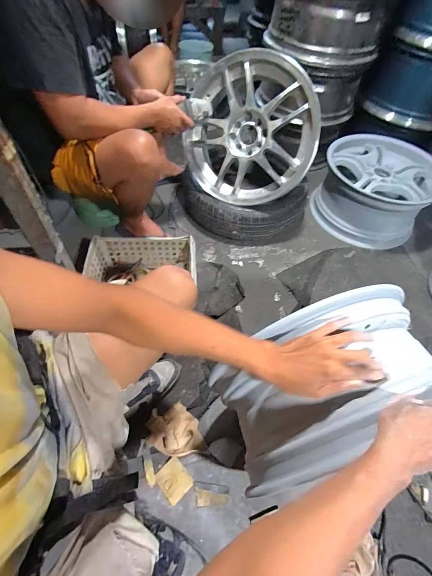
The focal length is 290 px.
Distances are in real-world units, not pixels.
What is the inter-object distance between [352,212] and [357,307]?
77.7cm

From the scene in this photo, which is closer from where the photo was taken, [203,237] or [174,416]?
[174,416]

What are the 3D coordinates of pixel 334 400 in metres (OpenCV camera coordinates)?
(0.175, 0.165, 0.416)

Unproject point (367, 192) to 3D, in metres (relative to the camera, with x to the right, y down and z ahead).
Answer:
(0.556, -0.352, 1.031)

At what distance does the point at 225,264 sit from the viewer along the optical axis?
1.082m

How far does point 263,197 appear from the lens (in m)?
1.019

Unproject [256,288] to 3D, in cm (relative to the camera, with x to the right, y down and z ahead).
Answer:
(14.8, 0.1, 101.8)

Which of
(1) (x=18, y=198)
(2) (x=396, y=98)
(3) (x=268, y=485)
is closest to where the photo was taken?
(3) (x=268, y=485)

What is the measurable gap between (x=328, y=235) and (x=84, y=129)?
949 millimetres

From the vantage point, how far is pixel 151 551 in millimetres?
477

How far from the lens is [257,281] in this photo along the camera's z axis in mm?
1042

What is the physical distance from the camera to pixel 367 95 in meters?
1.352

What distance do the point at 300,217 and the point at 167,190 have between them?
0.614m

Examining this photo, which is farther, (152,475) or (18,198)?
(152,475)

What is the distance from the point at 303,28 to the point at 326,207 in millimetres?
705

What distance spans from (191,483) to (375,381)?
0.522 metres

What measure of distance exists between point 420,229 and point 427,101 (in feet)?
2.008

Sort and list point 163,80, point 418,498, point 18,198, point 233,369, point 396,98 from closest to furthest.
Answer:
point 233,369
point 18,198
point 418,498
point 163,80
point 396,98

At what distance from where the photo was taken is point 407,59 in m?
1.173

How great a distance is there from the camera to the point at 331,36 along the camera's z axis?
1110 mm

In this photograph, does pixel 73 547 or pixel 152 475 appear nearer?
pixel 73 547

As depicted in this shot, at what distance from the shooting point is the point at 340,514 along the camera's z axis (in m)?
0.270

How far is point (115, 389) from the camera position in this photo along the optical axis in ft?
1.675
